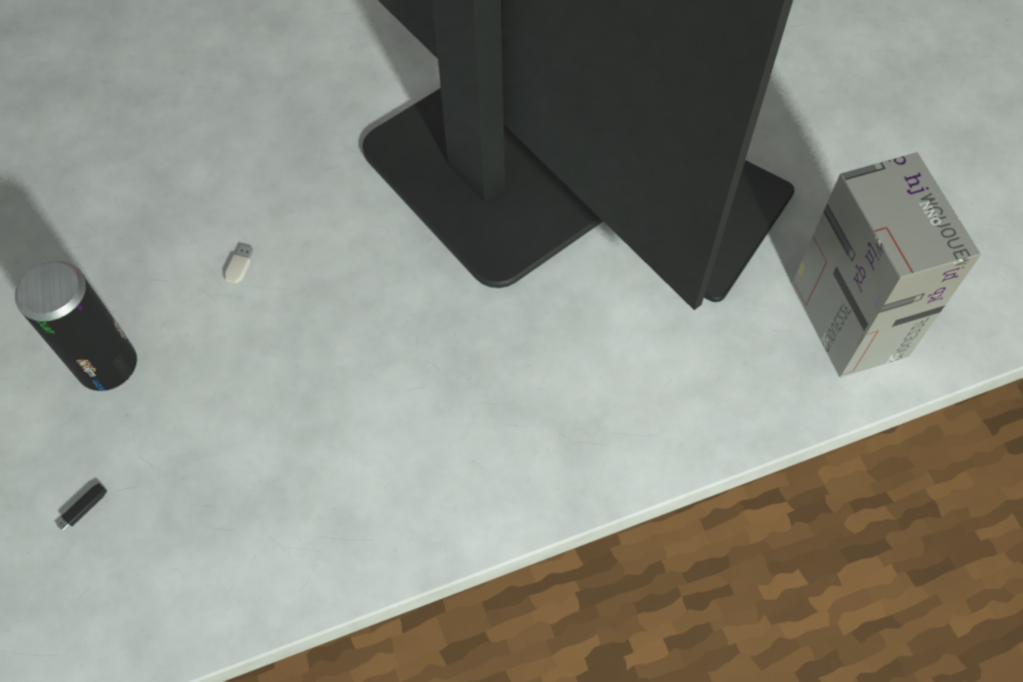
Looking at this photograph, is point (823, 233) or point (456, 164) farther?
point (456, 164)

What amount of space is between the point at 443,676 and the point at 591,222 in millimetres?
919

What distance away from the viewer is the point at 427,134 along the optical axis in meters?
1.037

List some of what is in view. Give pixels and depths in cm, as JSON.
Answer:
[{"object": "can", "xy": [76, 325], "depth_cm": 82.6}, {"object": "monitor", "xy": [592, 116], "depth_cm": 78.9}]

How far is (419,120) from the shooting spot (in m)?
1.045

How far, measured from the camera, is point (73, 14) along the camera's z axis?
1.127 m

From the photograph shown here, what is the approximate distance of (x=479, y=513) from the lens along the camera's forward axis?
86.9 cm

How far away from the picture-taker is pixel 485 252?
973 millimetres

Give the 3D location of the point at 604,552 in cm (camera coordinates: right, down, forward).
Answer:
(15.0, 34.1, 172.9)

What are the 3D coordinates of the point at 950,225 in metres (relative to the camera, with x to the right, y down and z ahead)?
(0.326, -0.086, 0.796)

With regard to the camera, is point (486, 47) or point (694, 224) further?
point (486, 47)

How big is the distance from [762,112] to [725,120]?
16.94 inches

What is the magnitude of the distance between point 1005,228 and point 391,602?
0.651 metres

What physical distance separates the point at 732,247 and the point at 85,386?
58.1 cm

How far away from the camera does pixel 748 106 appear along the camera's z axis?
62.8cm

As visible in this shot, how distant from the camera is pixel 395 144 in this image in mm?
1031

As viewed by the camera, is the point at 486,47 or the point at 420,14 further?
the point at 420,14

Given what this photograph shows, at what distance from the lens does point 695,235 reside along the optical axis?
76.7 centimetres
